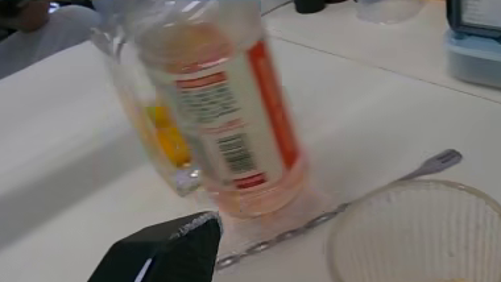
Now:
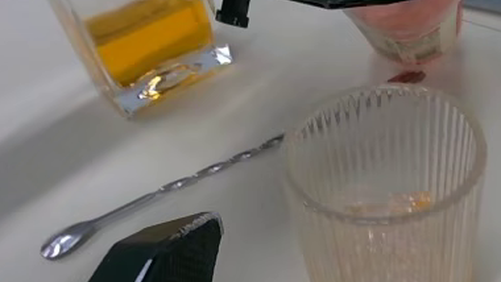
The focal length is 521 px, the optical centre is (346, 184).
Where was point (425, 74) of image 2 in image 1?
[461, 156]
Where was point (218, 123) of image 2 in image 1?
hidden
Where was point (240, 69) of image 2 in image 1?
hidden
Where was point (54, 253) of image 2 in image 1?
out of view
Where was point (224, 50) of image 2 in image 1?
hidden
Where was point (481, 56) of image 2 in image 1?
out of view
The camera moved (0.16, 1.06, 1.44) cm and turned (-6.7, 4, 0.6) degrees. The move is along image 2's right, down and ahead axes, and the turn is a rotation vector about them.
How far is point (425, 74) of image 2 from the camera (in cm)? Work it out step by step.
Same point in image 1: (461, 156)
Lens distortion: small
With the camera's turn undone = (461, 156) rotated by (6.7, -4, -0.6) degrees = (424, 94)
Parallax in y = 94 - 74 = 20 px
Pixels from centre = 94 - 184 = -90 px
Depth = (focal length · move down - pixels from centre · move ahead) / parallax = (521 · 1.06 - (-90) · 1.44) / 20 = (552.26 - (-129.6)) / 20 = 681.86 / 20 = 34.1 cm
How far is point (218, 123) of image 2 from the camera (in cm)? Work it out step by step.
Same point in image 1: hidden, so can't triangulate
Depth ≈ 33.5 cm
